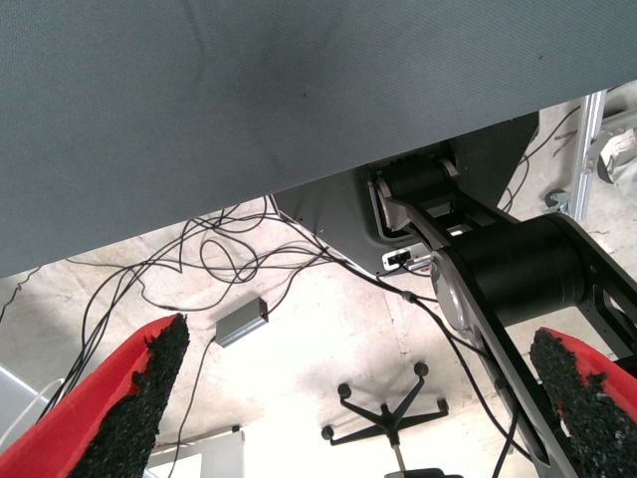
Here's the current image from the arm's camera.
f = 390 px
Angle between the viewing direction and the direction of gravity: 37°
